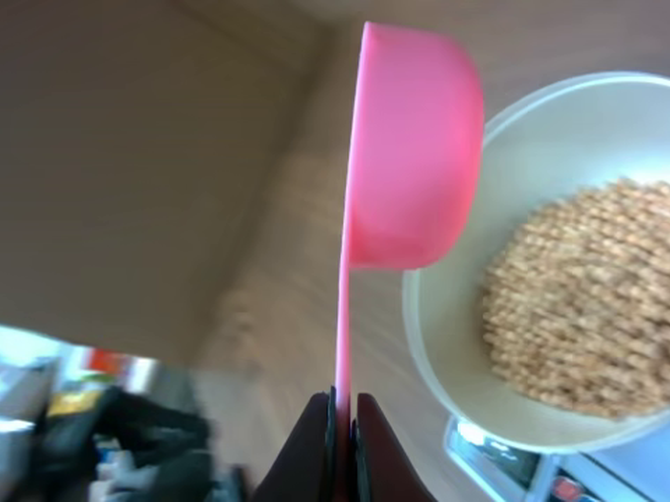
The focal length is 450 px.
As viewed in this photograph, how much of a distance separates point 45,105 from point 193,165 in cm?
25.8

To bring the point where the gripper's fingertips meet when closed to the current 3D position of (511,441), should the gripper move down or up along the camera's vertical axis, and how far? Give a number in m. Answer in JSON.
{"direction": "down", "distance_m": 0.043}

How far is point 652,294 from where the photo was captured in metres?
0.200

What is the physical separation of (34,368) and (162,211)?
0.657 meters

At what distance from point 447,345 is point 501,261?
63 millimetres

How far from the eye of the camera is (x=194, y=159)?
878 millimetres

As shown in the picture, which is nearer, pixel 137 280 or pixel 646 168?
pixel 646 168

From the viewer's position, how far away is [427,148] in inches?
3.80

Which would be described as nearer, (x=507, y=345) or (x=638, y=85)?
(x=638, y=85)

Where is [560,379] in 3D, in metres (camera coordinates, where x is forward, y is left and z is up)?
(0.219, -0.111, -0.064)

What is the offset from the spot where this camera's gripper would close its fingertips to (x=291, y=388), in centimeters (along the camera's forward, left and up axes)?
(48.1, 5.7, -14.0)

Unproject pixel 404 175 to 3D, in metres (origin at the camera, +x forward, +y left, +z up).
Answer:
(0.097, -0.015, 0.016)

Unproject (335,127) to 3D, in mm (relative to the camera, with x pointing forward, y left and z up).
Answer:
(716, -2, 195)

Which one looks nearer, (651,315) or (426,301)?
(651,315)

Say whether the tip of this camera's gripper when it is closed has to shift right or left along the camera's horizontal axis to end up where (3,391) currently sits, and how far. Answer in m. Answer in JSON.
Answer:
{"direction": "left", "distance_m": 0.175}

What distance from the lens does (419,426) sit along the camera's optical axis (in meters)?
0.369

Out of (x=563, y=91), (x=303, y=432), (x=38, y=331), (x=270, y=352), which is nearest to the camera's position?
(x=303, y=432)

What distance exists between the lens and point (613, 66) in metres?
0.314

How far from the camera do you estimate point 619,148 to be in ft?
0.718

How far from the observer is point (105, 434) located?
12.46 inches

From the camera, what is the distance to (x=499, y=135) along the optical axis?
0.810 ft

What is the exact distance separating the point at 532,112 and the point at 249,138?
0.745m

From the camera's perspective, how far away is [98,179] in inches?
32.62

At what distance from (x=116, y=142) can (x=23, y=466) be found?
2.240 feet

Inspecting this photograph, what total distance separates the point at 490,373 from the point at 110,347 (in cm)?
86.0

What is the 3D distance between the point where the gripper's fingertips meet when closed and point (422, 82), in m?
0.073

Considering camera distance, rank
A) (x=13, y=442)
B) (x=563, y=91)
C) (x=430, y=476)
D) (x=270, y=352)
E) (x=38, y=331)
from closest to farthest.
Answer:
(x=563, y=91) → (x=13, y=442) → (x=430, y=476) → (x=270, y=352) → (x=38, y=331)
